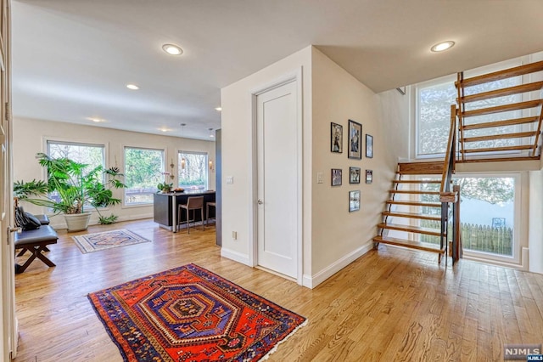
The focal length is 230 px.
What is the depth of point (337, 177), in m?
2.914
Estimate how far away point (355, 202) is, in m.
3.344
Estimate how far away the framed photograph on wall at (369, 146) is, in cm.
372.7
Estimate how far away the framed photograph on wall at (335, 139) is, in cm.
288.7
